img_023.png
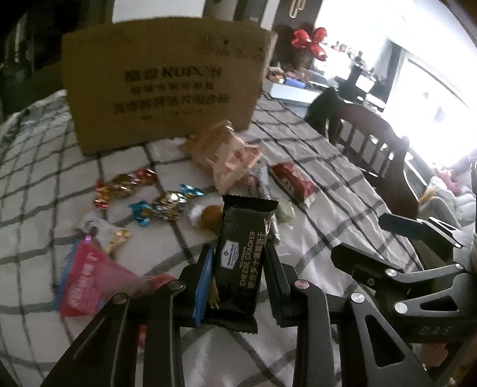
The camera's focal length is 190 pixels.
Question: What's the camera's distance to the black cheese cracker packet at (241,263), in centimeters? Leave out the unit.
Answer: 10.9

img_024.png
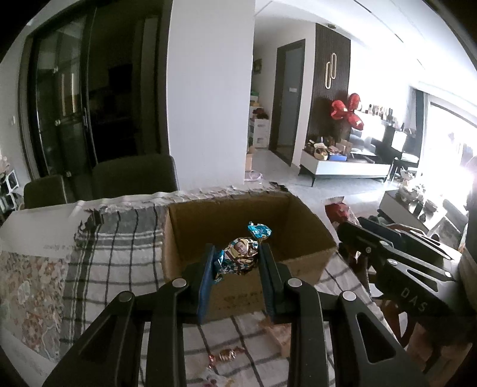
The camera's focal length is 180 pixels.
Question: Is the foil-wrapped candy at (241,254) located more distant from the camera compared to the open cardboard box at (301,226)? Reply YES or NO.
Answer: NO

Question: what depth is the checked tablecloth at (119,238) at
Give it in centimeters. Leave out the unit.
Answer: 41.0

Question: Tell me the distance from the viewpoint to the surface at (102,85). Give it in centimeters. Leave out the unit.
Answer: 93.3

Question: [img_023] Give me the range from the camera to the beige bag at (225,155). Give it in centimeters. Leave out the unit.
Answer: 17.6

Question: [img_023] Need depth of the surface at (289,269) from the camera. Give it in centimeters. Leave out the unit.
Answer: 8.8

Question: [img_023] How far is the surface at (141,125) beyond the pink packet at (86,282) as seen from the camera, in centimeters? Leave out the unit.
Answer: 10.8

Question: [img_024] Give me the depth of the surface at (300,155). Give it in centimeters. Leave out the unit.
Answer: 252.4

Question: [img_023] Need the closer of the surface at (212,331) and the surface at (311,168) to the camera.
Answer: surface at (212,331)

